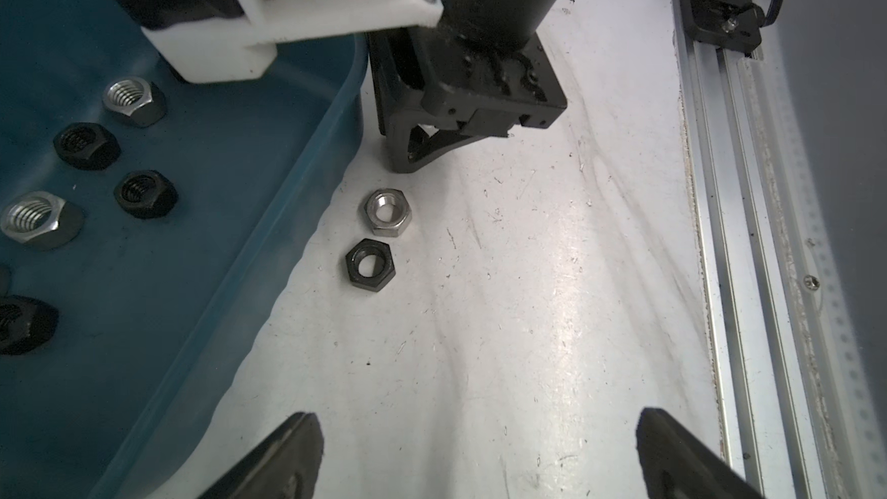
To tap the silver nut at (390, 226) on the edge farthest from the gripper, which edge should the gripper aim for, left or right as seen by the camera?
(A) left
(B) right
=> (A)
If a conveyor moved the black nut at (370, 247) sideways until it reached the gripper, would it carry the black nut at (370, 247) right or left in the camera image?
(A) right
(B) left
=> (A)
